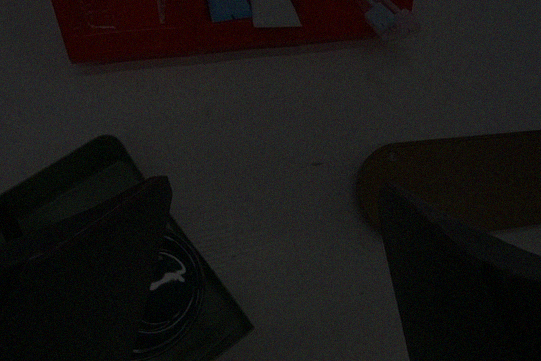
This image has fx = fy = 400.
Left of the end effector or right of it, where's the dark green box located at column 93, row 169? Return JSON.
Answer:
{"value": "left"}
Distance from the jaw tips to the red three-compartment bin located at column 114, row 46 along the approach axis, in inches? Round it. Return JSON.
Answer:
{"value_in": 9}
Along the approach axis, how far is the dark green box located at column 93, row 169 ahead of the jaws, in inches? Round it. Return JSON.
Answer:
{"value_in": 5}
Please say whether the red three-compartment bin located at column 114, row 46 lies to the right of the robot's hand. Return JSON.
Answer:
{"value": false}
